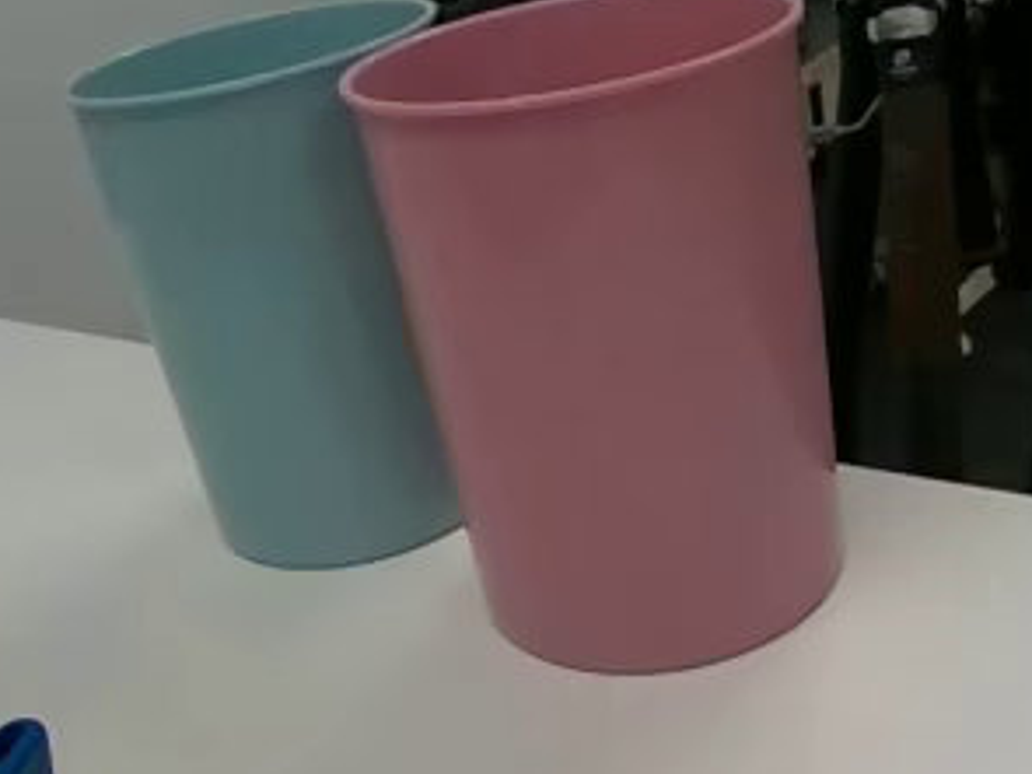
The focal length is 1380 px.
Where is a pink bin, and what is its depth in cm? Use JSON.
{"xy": [606, 264], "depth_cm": 43.7}
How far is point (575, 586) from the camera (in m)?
0.499
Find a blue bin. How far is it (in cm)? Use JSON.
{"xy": [239, 194], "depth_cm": 54.2}
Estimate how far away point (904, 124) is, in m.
0.870
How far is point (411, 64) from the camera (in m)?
0.532
